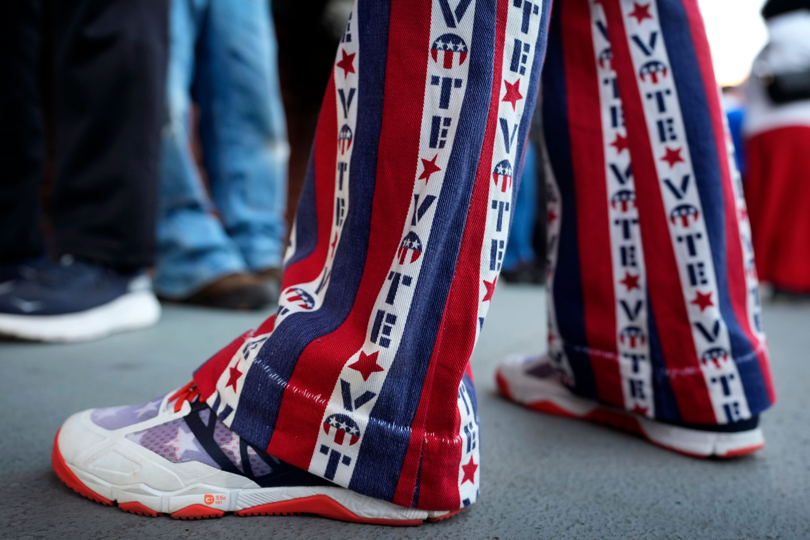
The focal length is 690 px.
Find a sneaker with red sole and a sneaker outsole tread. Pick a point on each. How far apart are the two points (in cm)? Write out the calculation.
Sneaker with red sole: at (197, 468), depth ≈ 44.8 cm
Sneaker outsole tread: at (210, 512), depth ≈ 44.6 cm
Gap in the image plane ≈ 2.9 cm
Depth gap = 44.8 - 44.6 = 0.2 cm
Distance = sqrt(gap in the image plane^2 + depth gap^2) = sqrt(2.9^2 + 0.2^2) = 2.9 cm
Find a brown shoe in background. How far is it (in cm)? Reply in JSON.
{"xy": [235, 293], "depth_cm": 120.9}
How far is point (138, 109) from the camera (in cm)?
97.2
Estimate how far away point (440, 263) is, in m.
0.431
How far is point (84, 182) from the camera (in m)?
0.951
